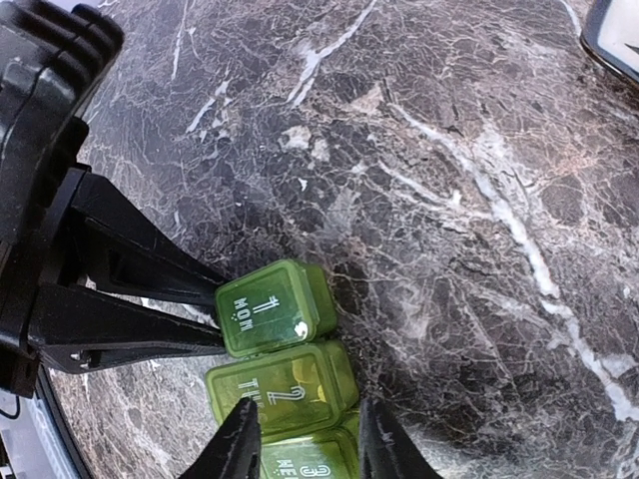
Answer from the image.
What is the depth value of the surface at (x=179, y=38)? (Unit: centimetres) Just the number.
21.2
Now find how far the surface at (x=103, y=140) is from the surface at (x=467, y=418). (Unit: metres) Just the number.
0.311
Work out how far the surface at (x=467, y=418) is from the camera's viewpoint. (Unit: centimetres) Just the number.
9.9
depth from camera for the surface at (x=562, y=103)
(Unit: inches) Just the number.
3.7
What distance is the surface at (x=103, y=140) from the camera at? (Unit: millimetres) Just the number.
246
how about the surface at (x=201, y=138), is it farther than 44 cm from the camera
No
